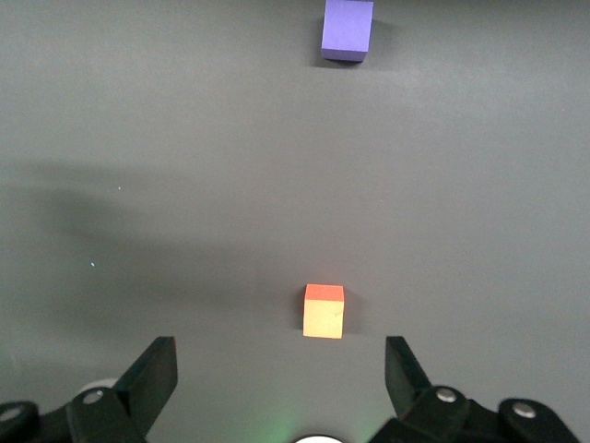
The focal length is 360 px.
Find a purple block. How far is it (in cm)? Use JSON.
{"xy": [348, 29], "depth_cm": 45.9}
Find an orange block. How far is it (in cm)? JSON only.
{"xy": [324, 311], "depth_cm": 56.4}
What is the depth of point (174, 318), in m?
0.64
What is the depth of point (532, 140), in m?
0.53
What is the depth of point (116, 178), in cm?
59.3
